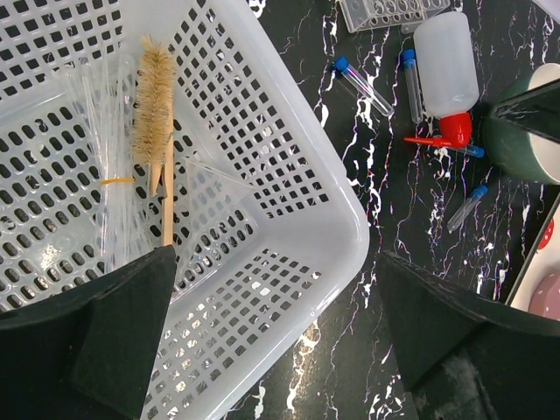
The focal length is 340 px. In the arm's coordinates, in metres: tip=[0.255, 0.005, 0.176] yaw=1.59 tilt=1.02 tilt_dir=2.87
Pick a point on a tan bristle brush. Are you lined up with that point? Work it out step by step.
Tan bristle brush: pixel (152, 146)
Spot straight below the gripper: (198, 250)
Gap right in the image ≈ -0.043 m
Gap up in the image ≈ 0.081 m
Image right, in the arm's axes = (cos(yaw), sin(yaw)) = (cos(1.59), sin(1.59)) = (-0.019, 1.000)
Image up, in the arm's axes = (-sin(yaw), cos(yaw)) = (-1.000, -0.019)
Move = gap right * image right + gap up * image up = -0.043 * (-0.019, 1.000) + 0.081 * (-1.000, -0.019) = (-0.080, -0.045) m
New position = tip + move = (0.255, 0.005) + (-0.080, -0.045) = (0.175, -0.040) m
Distance to move = sqrt((-0.080)^2 + (-0.045)^2) = 0.092 m
Lined up (within 0.02 m)? 0.092 >= 0.02, so no
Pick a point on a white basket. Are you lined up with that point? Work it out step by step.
White basket: pixel (298, 227)
Spot straight below the gripper: (198, 250)
Gap right in the image ≈ 0.071 m
Gap up in the image ≈ 0.021 m
Image right, in the arm's axes = (cos(yaw), sin(yaw)) = (cos(1.59), sin(1.59)) = (-0.019, 1.000)
Image up, in the arm's axes = (-sin(yaw), cos(yaw)) = (-1.000, -0.019)
Move = gap right * image right + gap up * image up = 0.071 * (-0.019, 1.000) + 0.021 * (-1.000, -0.019) = (-0.022, 0.071) m
New position = tip + move = (0.255, 0.005) + (-0.022, 0.071) = (0.233, 0.076) m
Distance to move = sqrt((-0.022)^2 + 0.071^2) = 0.074 m
Lined up (within 0.02 m)? 0.074 >= 0.02, so no
